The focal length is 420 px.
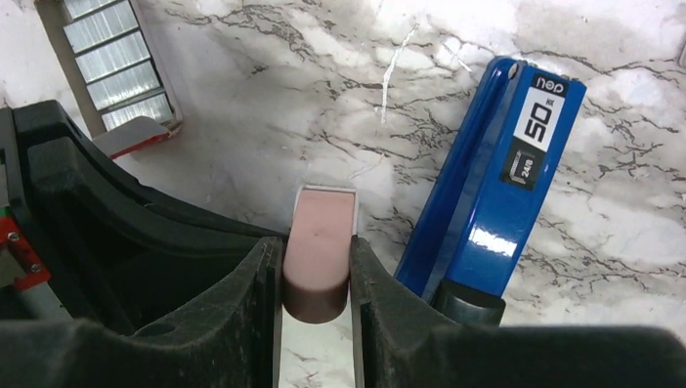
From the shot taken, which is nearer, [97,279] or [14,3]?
[97,279]

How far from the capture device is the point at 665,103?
17.7 cm

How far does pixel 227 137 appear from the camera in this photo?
7.77 inches

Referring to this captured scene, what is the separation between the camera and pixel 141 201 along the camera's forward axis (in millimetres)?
146

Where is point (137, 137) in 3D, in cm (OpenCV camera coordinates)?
(-9.1, -2.5, 18.3)

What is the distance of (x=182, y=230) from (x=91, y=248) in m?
0.03

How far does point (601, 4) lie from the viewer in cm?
16.8

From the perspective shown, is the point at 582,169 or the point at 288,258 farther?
the point at 582,169

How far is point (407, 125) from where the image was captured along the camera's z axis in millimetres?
189

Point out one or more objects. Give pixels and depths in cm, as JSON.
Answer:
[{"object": "stapler", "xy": [491, 180], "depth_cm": 15.0}, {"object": "staples", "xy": [116, 49], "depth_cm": 18.4}]

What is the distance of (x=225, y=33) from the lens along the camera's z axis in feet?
0.60

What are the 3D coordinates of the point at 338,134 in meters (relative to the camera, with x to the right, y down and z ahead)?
(-0.002, -0.027, 0.192)

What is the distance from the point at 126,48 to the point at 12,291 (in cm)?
12.7

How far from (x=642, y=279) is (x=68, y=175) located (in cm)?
23.1

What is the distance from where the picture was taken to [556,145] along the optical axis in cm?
14.8

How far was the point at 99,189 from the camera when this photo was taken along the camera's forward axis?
10.7 cm

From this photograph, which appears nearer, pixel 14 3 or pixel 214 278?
pixel 214 278

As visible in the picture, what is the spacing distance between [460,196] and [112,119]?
160mm
